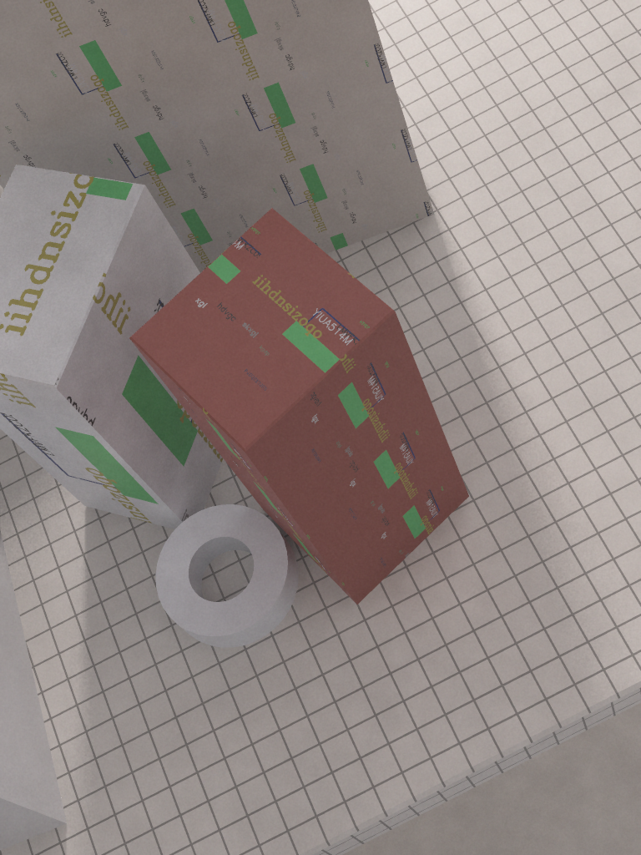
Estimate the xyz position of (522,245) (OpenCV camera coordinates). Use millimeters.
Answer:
(102, -92, 688)

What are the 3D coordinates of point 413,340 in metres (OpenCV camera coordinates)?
(0.047, -0.044, 0.681)

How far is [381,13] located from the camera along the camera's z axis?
2.540ft

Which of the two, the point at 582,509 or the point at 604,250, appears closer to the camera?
the point at 582,509

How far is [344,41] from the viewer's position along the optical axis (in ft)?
1.913

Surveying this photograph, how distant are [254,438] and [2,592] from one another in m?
0.241

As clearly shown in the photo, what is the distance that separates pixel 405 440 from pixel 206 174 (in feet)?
0.565

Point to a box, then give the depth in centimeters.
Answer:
[310, 401], 48.1 centimeters

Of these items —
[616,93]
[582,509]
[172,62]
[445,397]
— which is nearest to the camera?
[172,62]

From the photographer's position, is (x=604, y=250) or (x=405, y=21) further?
(x=405, y=21)

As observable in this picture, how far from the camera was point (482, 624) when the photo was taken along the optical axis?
61.2cm

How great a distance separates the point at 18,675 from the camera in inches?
25.09

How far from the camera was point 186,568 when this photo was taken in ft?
2.094

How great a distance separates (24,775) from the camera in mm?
596

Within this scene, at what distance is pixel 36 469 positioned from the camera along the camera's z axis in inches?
27.71

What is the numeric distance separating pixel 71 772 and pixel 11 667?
0.056m

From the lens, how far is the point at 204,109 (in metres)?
0.598

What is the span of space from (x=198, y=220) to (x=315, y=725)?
247 mm
